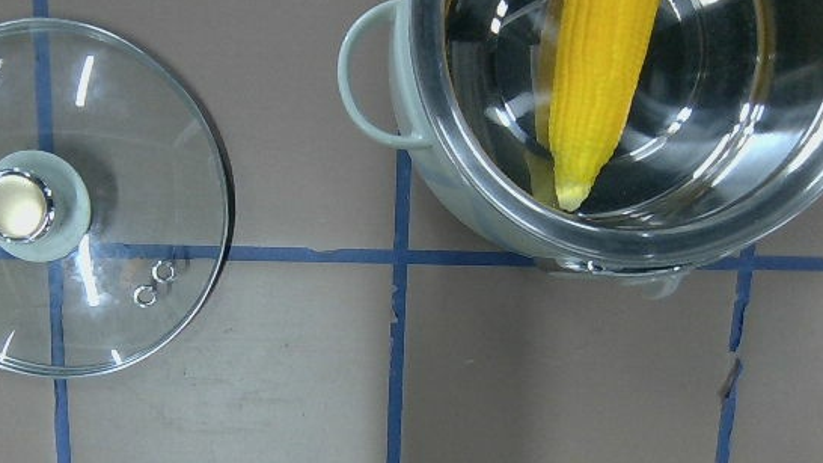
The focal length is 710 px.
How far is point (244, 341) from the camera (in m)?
0.50
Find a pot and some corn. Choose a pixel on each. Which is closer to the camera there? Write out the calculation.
Pot: pixel (722, 157), depth ≈ 41.4 cm
Corn: pixel (609, 11), depth ≈ 36.5 cm
Depths: 36.5 < 41.4
Answer: corn
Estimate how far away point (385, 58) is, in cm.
46.5
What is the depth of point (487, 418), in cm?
50.9
